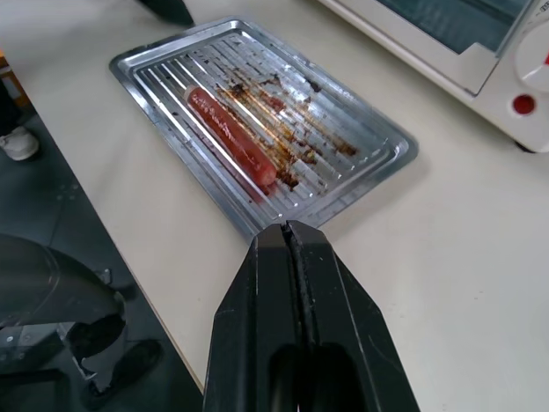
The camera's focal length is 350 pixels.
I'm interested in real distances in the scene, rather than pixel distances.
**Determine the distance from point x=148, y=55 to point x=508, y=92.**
About 0.281 meters.

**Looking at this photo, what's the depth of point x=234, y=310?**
About 0.064 meters.

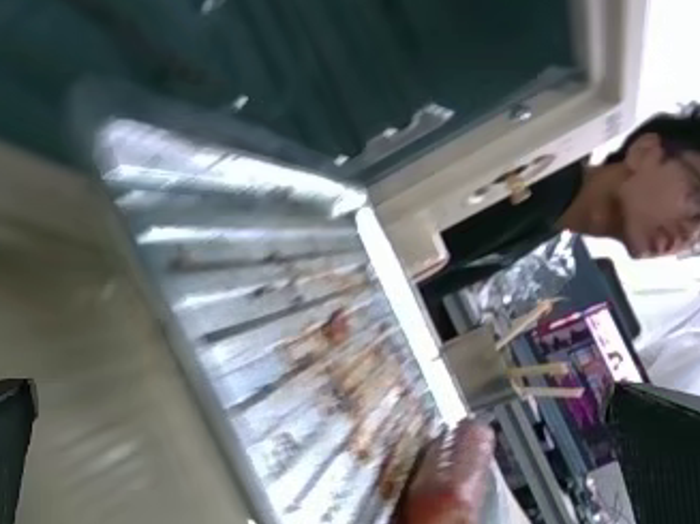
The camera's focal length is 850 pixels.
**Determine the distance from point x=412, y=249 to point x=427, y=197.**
About 0.027 meters.

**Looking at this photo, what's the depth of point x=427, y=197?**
About 0.420 meters.

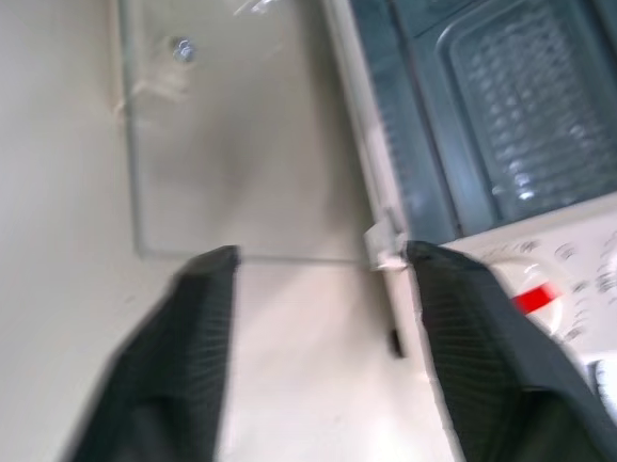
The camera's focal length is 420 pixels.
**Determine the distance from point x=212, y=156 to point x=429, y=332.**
About 0.154 meters.

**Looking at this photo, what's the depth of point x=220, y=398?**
About 0.074 meters.

